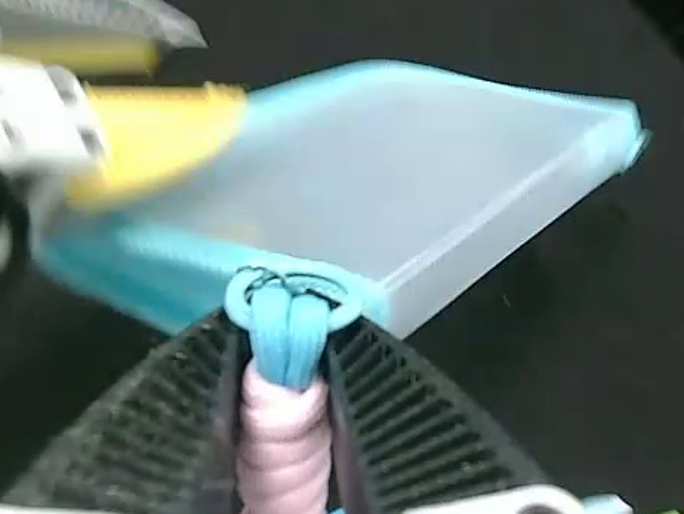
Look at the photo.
[request] What's the depth to the spot at column 39, row 0? Roughly is fine.
[reply] 16 centimeters
[request] Is the spot at column 311, row 59 at less than 53 centimeters from the camera? Answer yes or no.
[reply] yes
[request] Is the spot at column 142, row 458 located more distant from the camera compared to the spot at column 283, row 336? Answer yes or no.
[reply] no
[request] How far off is the spot at column 680, row 476 from the spot at column 142, row 458? Roughly is fine.
[reply] 28 centimeters
[request] Is it more than 20 centimeters from the camera to the spot at column 680, row 476? Answer yes or no.
[reply] yes
[request] Which one is more in the foreground, the spot at column 634, row 342 or the spot at column 259, row 329?
[reply] the spot at column 259, row 329
